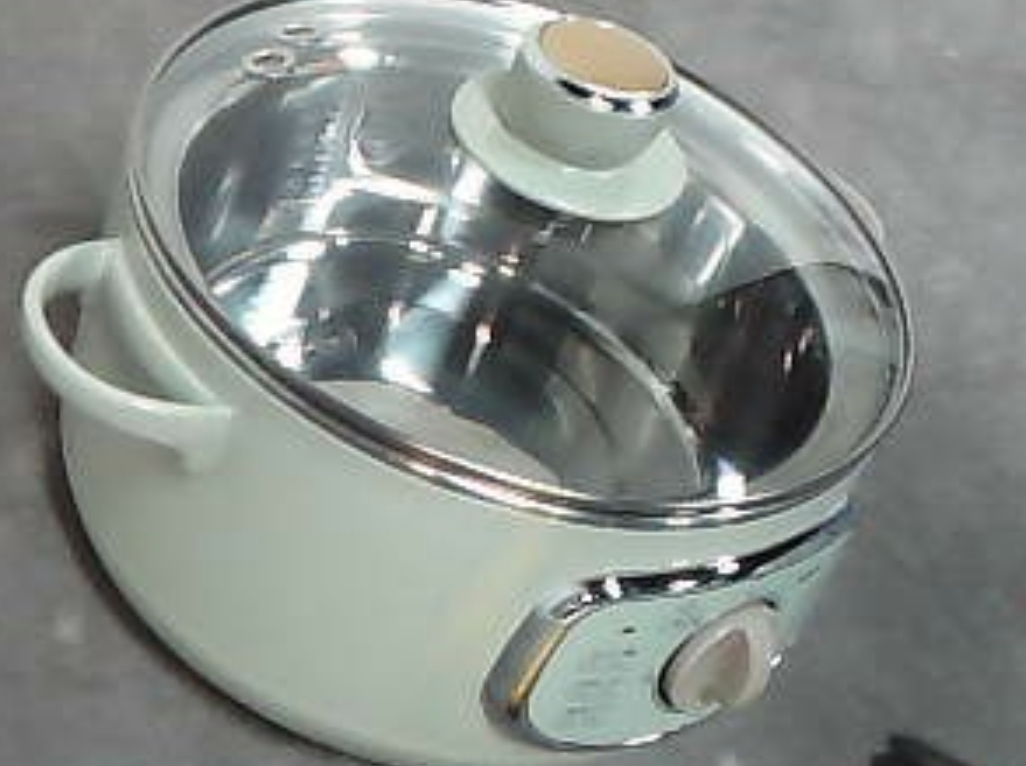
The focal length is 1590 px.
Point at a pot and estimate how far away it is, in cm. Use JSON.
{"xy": [481, 379], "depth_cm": 57.1}
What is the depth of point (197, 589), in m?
0.445
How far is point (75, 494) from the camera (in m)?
0.495
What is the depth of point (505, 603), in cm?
40.5
